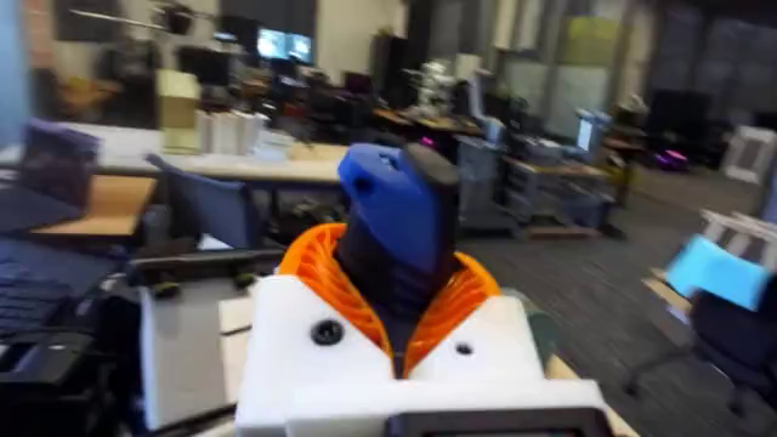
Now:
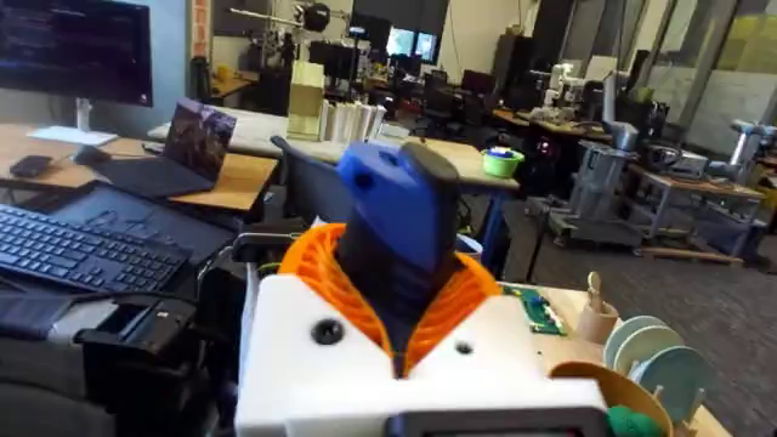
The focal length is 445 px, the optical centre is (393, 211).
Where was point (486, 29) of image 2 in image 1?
[358, 30]
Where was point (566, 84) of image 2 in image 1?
[439, 83]
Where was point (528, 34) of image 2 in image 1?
[401, 35]
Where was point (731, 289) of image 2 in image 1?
[589, 254]
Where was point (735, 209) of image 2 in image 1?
[589, 188]
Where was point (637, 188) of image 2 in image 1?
[509, 176]
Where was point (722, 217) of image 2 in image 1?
[581, 196]
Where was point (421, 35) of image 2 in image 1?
[296, 37]
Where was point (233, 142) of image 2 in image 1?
[99, 163]
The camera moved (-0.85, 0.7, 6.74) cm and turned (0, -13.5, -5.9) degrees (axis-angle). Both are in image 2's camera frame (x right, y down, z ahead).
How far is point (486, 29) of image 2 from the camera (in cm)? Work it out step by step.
In image 1: (358, 30)
Lens distortion: small
Corrected for the turn = (358, 30) rotated by (0, 13.5, 5.9) degrees = (483, 30)
Parallax in x = 483 - 486 = -3 px, too small to triangulate
Estimated depth ≈ 584.0 cm
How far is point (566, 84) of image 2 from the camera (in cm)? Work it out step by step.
In image 1: (439, 83)
Lens distortion: small
Corrected for the turn = (439, 83) rotated by (0, 13.5, 5.9) degrees = (564, 87)
Parallax in y = 87 - 84 = 3 px, too small to triangulate
Estimated depth ≈ 481.5 cm
